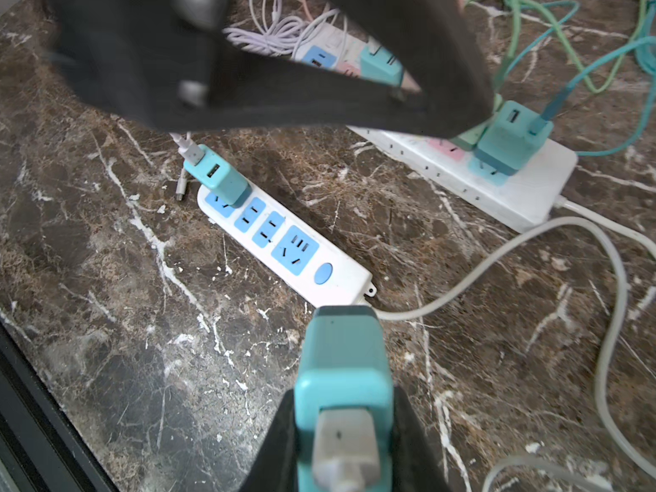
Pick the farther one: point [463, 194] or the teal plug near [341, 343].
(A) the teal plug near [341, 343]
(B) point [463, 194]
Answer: (B) point [463, 194]
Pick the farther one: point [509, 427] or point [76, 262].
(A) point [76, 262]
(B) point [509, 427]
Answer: (A) point [76, 262]
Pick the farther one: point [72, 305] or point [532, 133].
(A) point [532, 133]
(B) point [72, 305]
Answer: (B) point [72, 305]
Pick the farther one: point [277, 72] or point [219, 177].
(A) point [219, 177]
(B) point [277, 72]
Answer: (A) point [219, 177]
